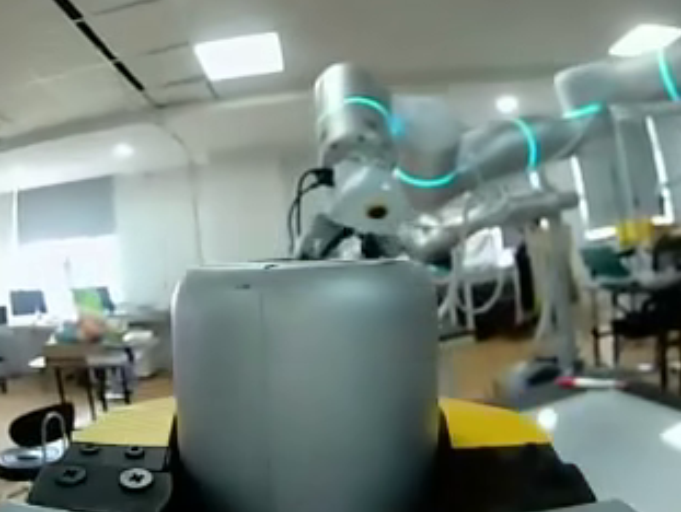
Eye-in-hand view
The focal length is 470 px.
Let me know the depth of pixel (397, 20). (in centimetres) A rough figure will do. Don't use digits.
Two hundred ninety-three centimetres

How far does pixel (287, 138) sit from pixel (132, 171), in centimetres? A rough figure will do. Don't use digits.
One hundred seventy-eight centimetres

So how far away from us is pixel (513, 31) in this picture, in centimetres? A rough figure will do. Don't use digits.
Three hundred twenty centimetres

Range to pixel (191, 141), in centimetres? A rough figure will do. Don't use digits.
Four hundred forty-three centimetres

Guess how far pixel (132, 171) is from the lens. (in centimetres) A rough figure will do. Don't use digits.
Four hundred seventy centimetres

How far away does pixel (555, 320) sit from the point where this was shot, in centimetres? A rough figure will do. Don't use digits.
Two hundred twenty-one centimetres

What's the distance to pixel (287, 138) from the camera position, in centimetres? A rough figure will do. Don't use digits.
Four hundred eighty-six centimetres

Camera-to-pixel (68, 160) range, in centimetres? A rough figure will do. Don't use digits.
Four hundred twenty-three centimetres

